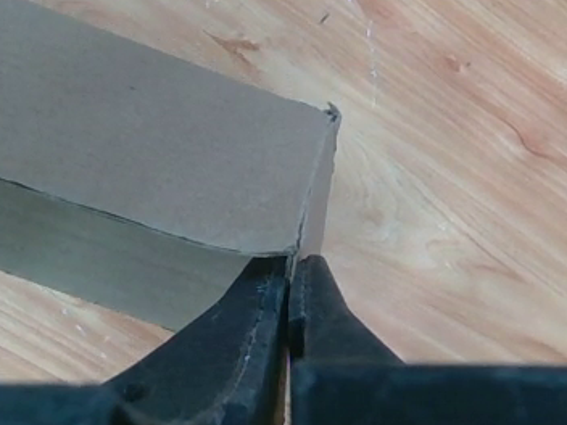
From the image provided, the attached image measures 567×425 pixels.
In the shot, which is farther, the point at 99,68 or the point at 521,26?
the point at 521,26

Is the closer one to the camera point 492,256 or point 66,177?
point 66,177

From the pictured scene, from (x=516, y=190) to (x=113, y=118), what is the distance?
0.27m

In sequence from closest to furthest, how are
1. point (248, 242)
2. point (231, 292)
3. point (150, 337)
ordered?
point (231, 292), point (248, 242), point (150, 337)

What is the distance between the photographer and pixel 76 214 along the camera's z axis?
13.7 cm

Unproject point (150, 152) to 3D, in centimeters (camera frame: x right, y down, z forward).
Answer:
(-2.7, -1.3, 14.4)

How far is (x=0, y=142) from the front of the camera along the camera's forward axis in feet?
0.45

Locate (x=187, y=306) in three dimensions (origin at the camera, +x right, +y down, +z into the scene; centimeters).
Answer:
(-2.1, 2.0, 15.3)

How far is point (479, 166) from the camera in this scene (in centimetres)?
35.8

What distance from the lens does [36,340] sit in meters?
0.34

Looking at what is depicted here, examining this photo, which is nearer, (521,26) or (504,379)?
(504,379)

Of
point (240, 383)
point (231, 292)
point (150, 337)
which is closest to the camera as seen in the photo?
point (240, 383)

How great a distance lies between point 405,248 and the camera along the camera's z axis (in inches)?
14.00

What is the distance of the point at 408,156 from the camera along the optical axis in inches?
13.99

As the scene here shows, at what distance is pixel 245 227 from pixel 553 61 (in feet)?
0.93

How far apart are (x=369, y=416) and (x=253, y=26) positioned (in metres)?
0.33

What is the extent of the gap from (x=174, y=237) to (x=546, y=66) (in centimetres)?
29.0

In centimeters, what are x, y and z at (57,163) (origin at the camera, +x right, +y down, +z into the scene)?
(-4.4, -1.0, 13.8)

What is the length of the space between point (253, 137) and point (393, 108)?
217 millimetres

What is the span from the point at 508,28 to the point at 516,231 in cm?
10.8

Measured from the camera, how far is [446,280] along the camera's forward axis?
0.36m

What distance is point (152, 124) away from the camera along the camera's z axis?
0.484 ft

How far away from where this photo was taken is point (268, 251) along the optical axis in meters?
0.13
